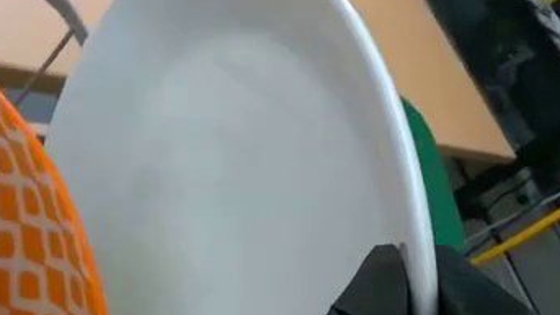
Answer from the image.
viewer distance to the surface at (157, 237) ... 18 cm.
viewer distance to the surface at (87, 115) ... 19 cm.
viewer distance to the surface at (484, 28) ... 249 cm.
